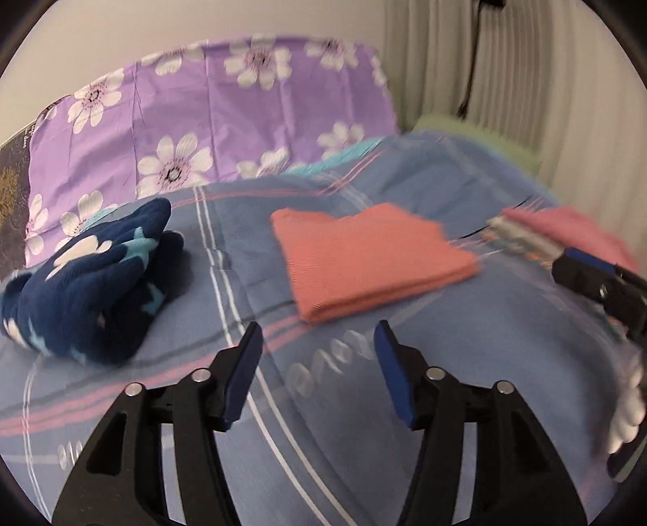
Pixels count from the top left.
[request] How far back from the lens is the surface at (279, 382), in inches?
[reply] Approx. 6.5 inches.
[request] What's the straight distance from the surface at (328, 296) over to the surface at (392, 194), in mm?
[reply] Approx. 352 millimeters.
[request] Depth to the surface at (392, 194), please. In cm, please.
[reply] Approx. 48.2 centimeters.
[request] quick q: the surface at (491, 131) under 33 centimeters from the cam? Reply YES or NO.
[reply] NO.
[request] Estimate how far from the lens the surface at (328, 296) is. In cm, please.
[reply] Approx. 20.7 centimeters.
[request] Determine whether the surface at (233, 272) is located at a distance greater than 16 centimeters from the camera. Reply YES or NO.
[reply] YES.
